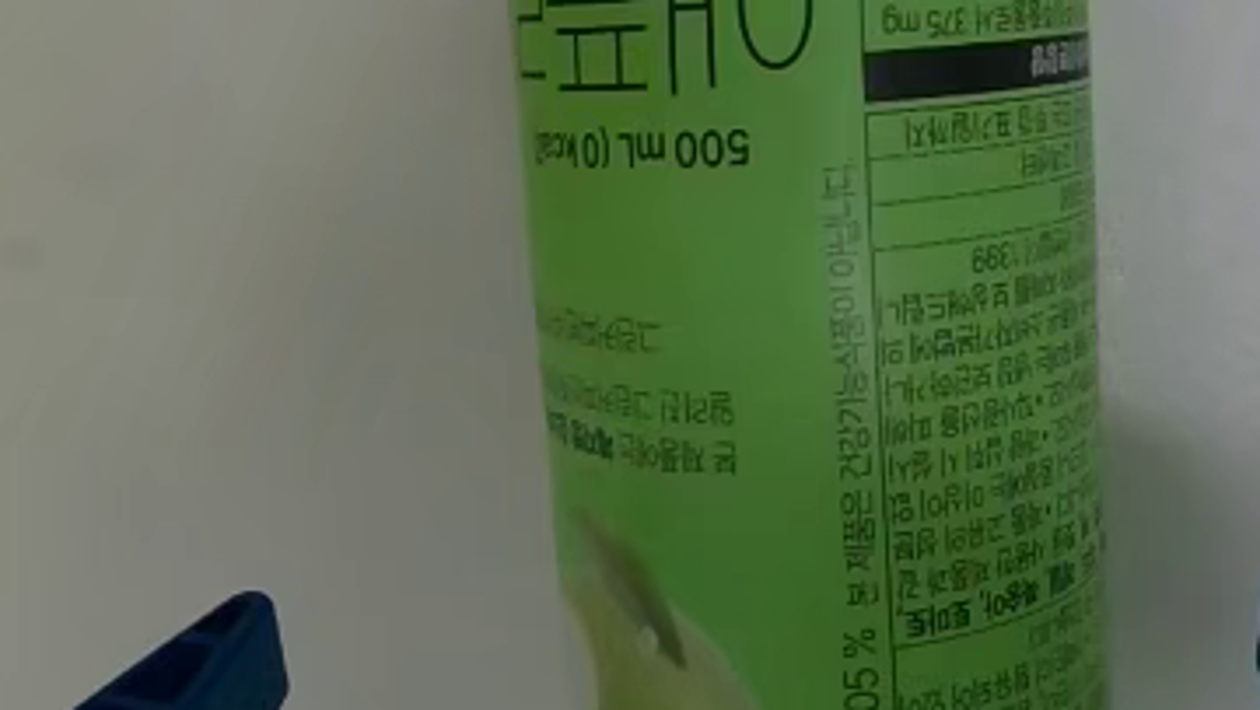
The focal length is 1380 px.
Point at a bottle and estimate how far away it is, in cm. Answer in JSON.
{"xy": [806, 159], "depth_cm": 12.5}
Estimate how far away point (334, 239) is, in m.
0.204
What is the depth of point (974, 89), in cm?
12.8
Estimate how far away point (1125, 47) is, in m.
0.177
